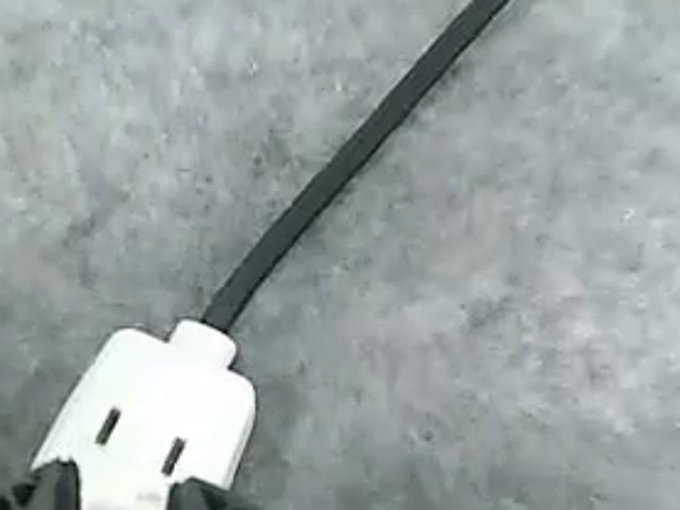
As seen in the photo, which lies farther from the camera: the spot at (641, 182) or the white outlet socket at (155, 403)?
the spot at (641, 182)

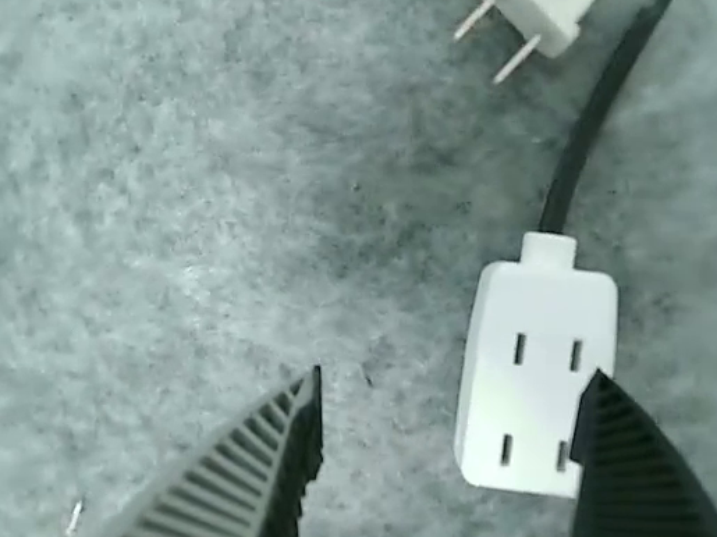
As seen in the photo, which lies farther from the camera: the white socket block at (536, 376) or the grey desk at (155, 166)?
the grey desk

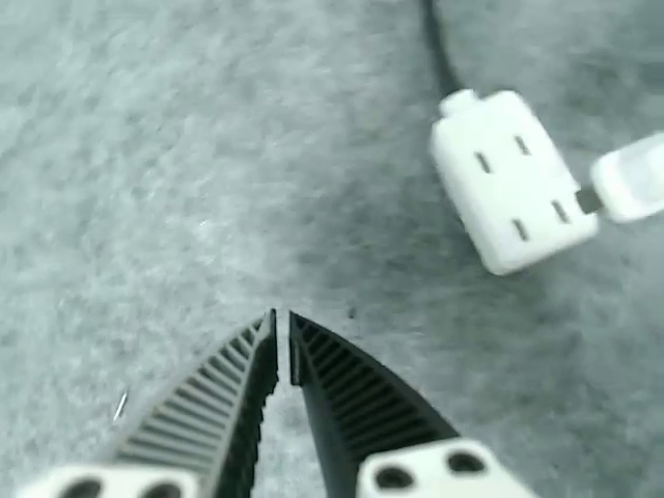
As seen in the photo, which lies farther from the camera: the plug at (633, 182) or the spot at (538, 344)?
the spot at (538, 344)

